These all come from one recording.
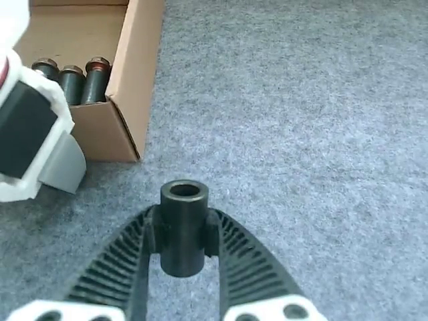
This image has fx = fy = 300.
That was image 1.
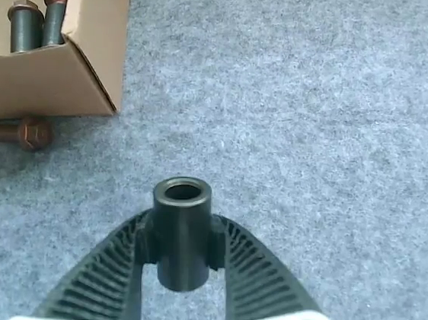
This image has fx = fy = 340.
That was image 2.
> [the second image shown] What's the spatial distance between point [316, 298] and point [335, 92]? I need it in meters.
0.112m
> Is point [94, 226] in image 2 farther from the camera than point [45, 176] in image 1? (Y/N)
Y
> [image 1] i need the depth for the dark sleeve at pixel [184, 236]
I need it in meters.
0.121m
